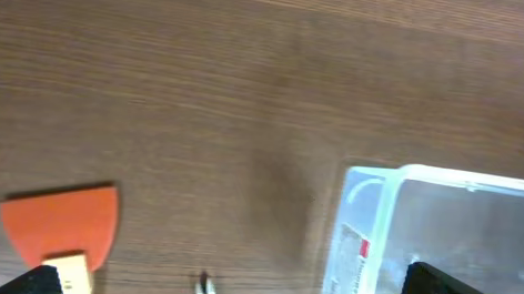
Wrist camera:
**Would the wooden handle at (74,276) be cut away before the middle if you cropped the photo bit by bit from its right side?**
No.

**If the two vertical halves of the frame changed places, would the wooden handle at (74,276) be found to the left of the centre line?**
No.

